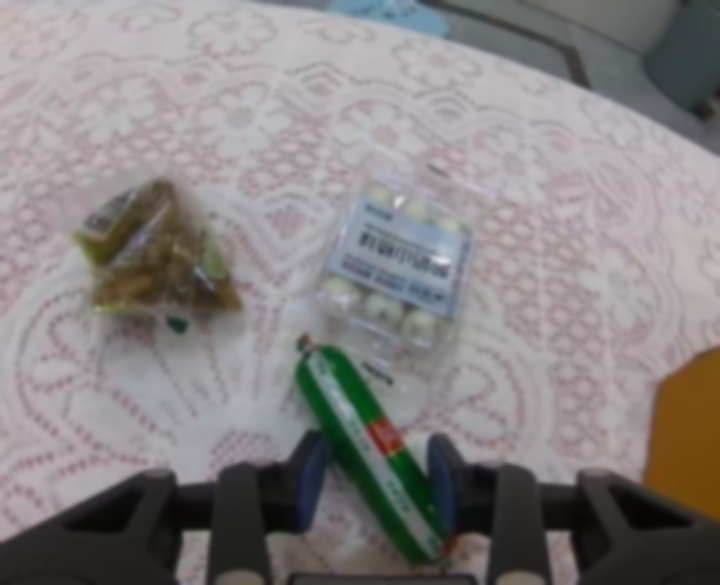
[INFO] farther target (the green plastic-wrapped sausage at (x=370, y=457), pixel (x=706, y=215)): Pixel (x=706, y=215).
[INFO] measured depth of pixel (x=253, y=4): 0.273 metres.
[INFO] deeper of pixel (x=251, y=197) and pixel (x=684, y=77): Pixel (x=684, y=77).
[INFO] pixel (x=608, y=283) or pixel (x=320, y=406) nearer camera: Pixel (x=320, y=406).
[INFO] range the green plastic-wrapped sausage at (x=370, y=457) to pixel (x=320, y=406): 0.024 metres.
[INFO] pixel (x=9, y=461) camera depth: 0.132 metres.
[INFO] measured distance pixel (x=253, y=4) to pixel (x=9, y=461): 0.294 metres.
